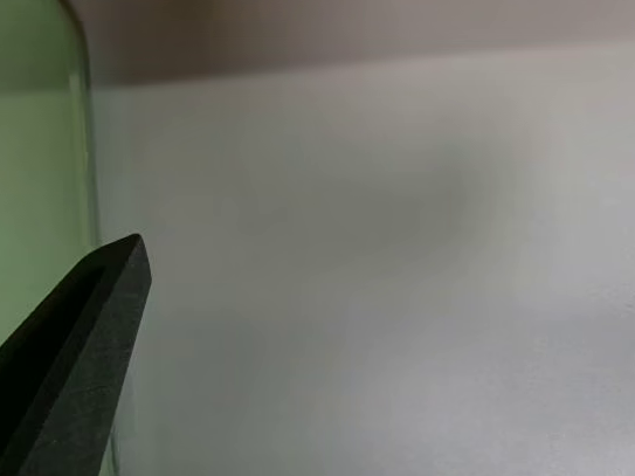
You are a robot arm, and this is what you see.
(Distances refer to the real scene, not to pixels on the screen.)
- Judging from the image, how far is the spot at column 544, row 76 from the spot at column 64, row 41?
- 6.2 inches
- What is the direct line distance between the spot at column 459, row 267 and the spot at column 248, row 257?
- 2.7 inches
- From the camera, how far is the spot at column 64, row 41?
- 10.3 inches
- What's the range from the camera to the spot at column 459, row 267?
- 9.6 inches
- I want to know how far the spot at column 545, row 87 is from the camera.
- 9.6 inches
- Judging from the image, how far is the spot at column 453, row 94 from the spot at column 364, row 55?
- 1.2 inches
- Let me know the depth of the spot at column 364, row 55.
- 9.9 inches
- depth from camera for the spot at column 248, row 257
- 9.9 inches
